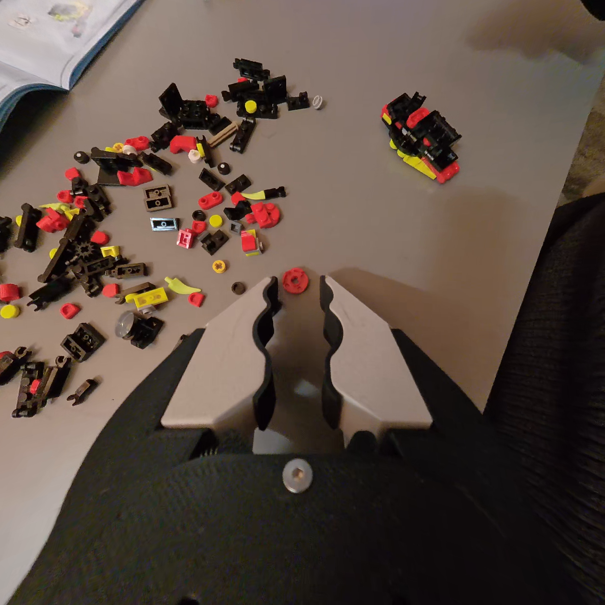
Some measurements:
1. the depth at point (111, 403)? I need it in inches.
Approx. 5.6 in
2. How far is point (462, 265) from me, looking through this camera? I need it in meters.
Approx. 0.165 m
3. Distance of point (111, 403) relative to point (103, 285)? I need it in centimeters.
Approx. 6.9 cm
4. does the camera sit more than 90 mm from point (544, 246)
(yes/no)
Yes
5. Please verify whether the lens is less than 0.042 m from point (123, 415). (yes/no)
No
